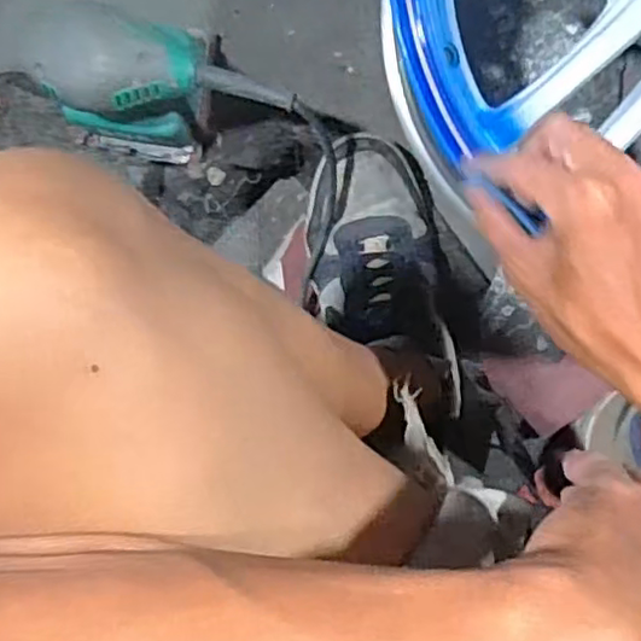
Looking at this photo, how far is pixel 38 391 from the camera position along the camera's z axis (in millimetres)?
207

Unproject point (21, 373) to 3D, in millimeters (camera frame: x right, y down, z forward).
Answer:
(-77, 14, 204)

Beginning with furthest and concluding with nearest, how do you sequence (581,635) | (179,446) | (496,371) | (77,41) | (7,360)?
1. (496,371)
2. (77,41)
3. (179,446)
4. (7,360)
5. (581,635)

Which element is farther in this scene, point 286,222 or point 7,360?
point 286,222

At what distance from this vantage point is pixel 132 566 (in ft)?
0.699

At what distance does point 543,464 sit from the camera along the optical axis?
64.7 cm

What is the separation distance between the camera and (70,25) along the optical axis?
52.3cm

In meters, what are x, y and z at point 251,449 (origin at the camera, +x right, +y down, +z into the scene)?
(-0.023, 0.043, 0.257)

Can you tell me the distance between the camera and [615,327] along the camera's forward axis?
344 millimetres

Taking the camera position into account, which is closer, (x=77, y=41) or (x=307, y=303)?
(x=77, y=41)

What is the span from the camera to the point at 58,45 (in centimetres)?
52.1

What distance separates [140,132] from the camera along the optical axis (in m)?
0.593

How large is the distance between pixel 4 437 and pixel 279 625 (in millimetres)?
90

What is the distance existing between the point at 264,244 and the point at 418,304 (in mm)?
161

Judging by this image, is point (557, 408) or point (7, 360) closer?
point (7, 360)

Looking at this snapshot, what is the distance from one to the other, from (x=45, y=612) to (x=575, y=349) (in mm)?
258

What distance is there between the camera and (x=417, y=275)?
565 mm

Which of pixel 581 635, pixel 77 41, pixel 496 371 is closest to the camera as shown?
pixel 581 635

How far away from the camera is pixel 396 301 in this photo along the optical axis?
21.58 inches

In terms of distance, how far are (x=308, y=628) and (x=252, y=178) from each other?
0.465 metres

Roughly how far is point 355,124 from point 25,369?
47.6 centimetres

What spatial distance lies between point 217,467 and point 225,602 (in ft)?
0.190

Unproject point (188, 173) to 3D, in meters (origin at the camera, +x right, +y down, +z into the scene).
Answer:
(-0.106, -0.121, 0.627)
